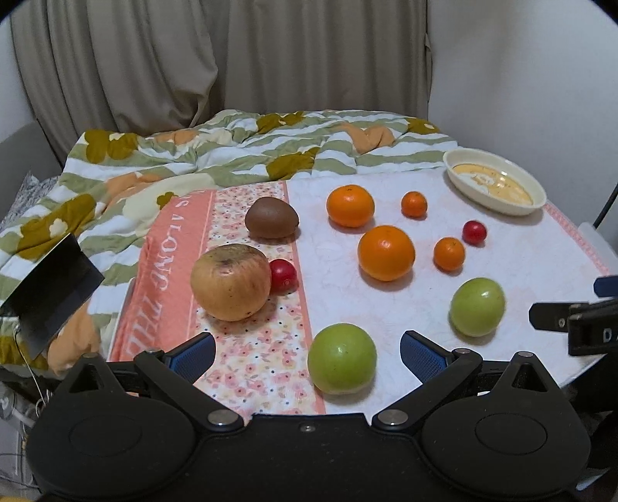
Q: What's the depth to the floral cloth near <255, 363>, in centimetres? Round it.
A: 23 cm
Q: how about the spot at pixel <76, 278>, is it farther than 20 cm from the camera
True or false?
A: True
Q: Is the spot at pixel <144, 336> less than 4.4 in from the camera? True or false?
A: False
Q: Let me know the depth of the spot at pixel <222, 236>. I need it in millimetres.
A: 346 mm
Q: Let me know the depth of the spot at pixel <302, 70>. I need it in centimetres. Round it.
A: 121 cm
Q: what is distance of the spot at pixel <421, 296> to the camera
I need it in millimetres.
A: 270 mm
